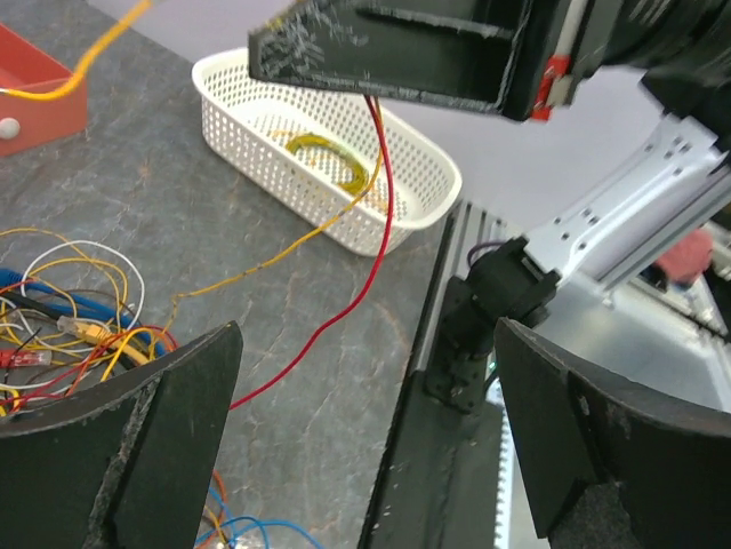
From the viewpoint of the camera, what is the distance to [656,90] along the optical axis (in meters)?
0.425

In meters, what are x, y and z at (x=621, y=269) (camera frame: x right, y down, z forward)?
(0.413, -0.011, 0.735)

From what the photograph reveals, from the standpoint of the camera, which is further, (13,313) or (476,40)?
(13,313)

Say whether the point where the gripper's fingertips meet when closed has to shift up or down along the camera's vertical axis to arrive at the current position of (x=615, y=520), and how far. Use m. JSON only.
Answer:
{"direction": "down", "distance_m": 0.023}

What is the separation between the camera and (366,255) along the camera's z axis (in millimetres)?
572

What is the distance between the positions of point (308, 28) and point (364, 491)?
1.187ft

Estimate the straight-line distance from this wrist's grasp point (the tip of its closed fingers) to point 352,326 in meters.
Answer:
0.350

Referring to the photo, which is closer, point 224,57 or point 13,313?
point 13,313

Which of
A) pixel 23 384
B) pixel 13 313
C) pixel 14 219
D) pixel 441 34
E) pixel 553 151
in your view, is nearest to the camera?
pixel 441 34

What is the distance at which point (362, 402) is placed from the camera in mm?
441

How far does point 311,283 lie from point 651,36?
400mm

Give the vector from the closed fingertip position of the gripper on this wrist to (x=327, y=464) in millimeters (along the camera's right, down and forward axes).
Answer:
(-37, 145, 237)

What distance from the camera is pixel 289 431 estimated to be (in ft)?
1.282

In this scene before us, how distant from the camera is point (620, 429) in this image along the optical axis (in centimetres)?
7.3

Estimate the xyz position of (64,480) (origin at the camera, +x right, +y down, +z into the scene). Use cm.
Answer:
(-4.4, 2.9, 6.3)

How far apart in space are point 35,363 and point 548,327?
23.39 inches

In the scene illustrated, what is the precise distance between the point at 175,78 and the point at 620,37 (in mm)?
659

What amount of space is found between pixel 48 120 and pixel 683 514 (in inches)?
23.16

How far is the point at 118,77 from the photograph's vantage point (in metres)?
0.602

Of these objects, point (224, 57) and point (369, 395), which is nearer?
point (369, 395)

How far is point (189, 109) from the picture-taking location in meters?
0.623

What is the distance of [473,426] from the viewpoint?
0.472 meters

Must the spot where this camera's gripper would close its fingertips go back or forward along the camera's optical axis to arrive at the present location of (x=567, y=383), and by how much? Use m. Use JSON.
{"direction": "back", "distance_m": 0.056}

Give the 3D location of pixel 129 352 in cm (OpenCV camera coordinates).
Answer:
(-19.4, 6.2, 35.6)

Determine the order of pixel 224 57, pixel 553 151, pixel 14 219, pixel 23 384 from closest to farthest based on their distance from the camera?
pixel 23 384 < pixel 14 219 < pixel 224 57 < pixel 553 151

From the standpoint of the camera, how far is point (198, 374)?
0.361 feet

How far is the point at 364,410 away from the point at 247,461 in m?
0.122
